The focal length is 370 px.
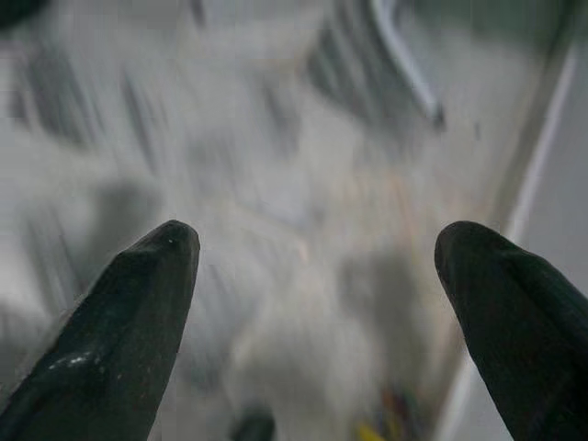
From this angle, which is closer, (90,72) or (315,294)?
(315,294)

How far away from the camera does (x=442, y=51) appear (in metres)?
0.86

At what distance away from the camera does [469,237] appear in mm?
89

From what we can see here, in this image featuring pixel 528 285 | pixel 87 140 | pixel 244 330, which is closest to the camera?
pixel 528 285

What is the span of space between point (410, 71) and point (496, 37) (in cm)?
28.0

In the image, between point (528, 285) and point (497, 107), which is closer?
point (528, 285)

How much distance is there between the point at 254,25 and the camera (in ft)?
2.88

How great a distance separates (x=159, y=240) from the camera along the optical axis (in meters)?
0.09

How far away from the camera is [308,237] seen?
2.386 ft

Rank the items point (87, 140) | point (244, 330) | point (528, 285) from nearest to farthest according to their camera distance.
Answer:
point (528, 285) < point (244, 330) < point (87, 140)

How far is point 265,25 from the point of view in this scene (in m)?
0.88

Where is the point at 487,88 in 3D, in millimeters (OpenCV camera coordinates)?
(446, -291, 835)

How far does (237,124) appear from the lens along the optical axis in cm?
80.7

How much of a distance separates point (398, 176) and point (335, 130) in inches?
6.51

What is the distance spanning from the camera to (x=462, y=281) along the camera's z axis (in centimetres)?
8.8

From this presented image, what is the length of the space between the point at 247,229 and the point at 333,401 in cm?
34.9

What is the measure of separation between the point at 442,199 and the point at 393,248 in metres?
0.16

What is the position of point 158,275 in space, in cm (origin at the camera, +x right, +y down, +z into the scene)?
(-2.6, 1.1, 7.2)

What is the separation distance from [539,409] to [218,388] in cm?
66.4

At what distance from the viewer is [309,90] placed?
2.719ft

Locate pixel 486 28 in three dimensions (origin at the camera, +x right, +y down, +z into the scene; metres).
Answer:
(0.464, -0.446, 0.872)

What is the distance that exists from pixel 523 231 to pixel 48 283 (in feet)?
2.84

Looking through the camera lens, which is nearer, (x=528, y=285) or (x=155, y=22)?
(x=528, y=285)
